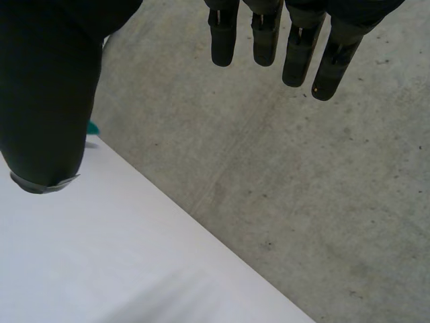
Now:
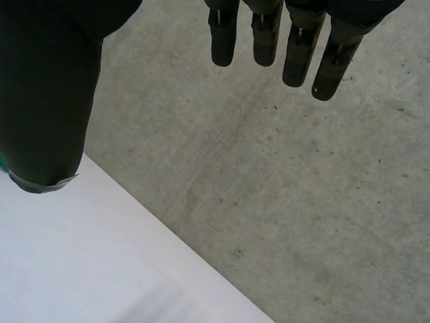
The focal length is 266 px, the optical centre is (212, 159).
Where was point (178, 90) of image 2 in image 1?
[203, 82]
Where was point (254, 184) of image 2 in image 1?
[283, 175]
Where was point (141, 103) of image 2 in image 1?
[166, 97]
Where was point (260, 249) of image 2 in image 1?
[291, 241]
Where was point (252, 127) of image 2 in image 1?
[281, 117]
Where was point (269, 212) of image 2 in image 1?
[300, 204]
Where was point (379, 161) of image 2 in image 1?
[419, 148]
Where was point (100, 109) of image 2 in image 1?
[125, 104]
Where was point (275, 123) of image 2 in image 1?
[304, 112]
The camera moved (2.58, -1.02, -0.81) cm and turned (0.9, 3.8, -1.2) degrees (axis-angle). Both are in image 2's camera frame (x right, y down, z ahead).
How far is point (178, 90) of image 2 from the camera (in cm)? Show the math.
Match in image 1: (203, 82)
Lens distortion: small
Corrected for the turn = (203, 82) rotated by (-0.9, -3.8, 1.2) degrees = (187, 86)
Shift in x = 187 - 178 = 9 px, too small to triangulate
Estimated depth: about 75.5 cm
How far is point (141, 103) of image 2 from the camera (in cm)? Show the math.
Match in image 1: (166, 97)
Lens distortion: small
Corrected for the turn = (166, 97) rotated by (-0.9, -3.8, 1.2) degrees = (149, 99)
Shift in x = 149 - 141 = 8 px, too small to triangulate
Estimated depth: about 78.8 cm
